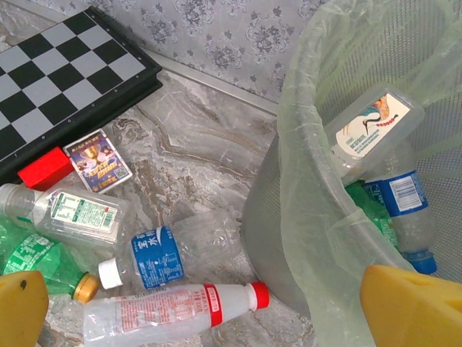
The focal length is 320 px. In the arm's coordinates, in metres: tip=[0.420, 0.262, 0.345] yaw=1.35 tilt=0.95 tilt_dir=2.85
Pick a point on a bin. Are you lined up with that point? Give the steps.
Bin: pixel (298, 130)
Going straight down, the gripper lands at: (180, 325)
Offset right in the picture ~ 0.057 m
Offset up in the picture ~ 0.085 m
Picture right, in the arm's axes = (cos(yaw), sin(yaw)) = (cos(1.35), sin(1.35)) = (0.219, 0.976)
Picture up, in the arm's axes = (-sin(yaw), cos(yaw)) = (-0.976, 0.219)
Move = offset right * picture right + offset up * picture up = 0.057 * (0.219, 0.976) + 0.085 * (-0.976, 0.219) = (-0.070, 0.074) m
Target = tip + move = (0.420, 0.262) + (-0.070, 0.074) = (0.350, 0.336) m
Distance to move = sqrt((-0.070)**2 + 0.074**2) = 0.102 m
Lined up (within 0.02 m)? 0.102 >= 0.02, so no
